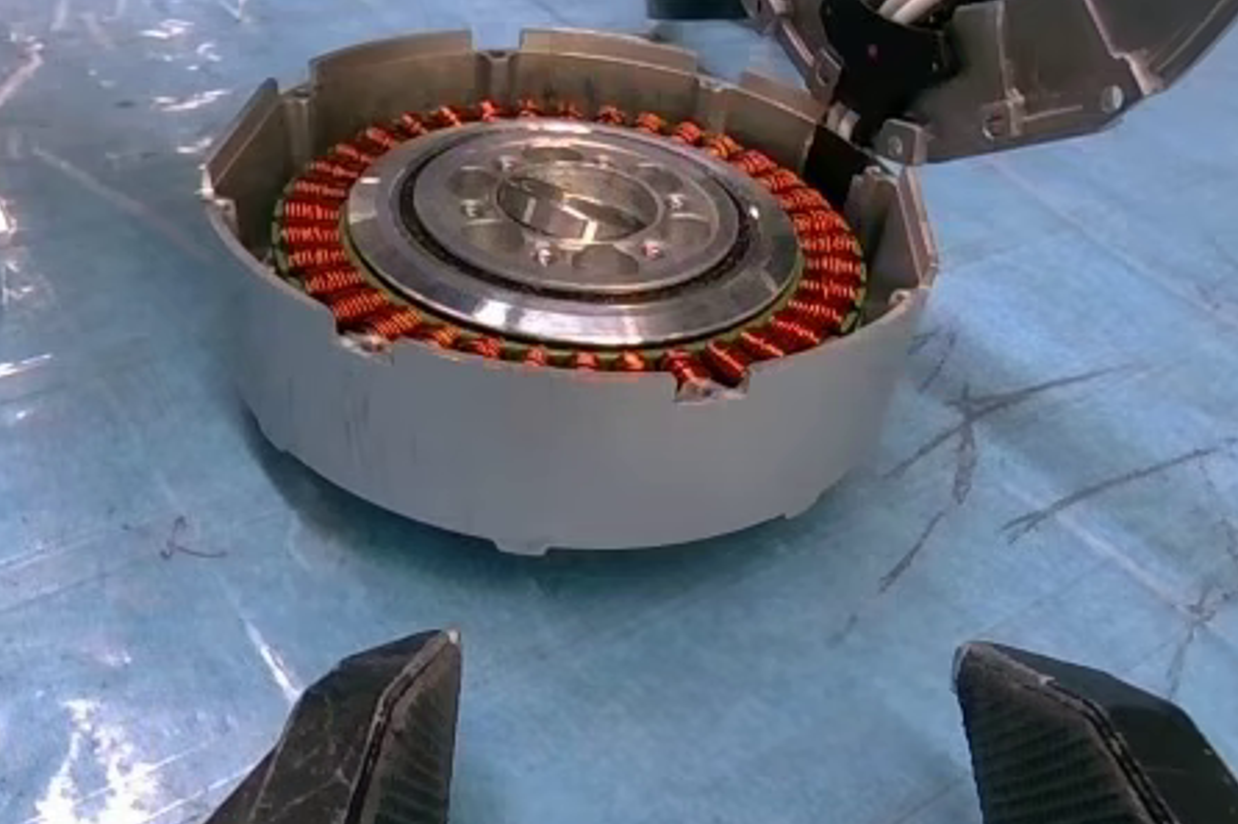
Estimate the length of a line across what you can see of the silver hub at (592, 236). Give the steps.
True size: about 5.9 cm
Edges: (351, 200), (796, 267)
Size in pixels = sqrt((796 - 351)^2 + (267 - 200)^2) = 450 px
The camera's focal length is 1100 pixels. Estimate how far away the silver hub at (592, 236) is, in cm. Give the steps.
Distance = focal length * true size / size in pixels = 1100 * 5.9 / 450 = 14.4 cm
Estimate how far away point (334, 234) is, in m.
0.140
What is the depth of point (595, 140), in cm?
16.1
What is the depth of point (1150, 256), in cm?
21.1
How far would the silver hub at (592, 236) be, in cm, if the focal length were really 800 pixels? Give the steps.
Distance = focal length * true size / size in pixels = 800 * 5.9 / 450 = 10.5 cm
